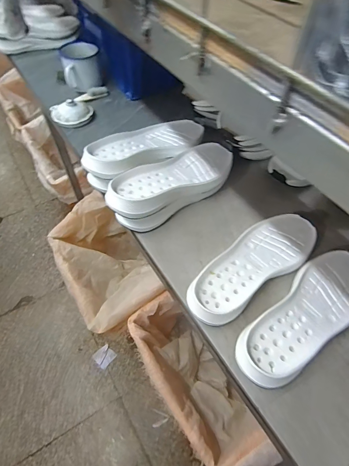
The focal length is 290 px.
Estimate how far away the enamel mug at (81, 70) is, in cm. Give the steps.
Endpoints: (76, 41), (86, 92)
Actual size ≈ 14.6 cm
Apparent size = sqrt((86 - 76)^2 + (92 - 41)^2) = 52 px
Distance = focal length * actual size / apparent size = 290 * 14.6 / 52 = 81.4 cm
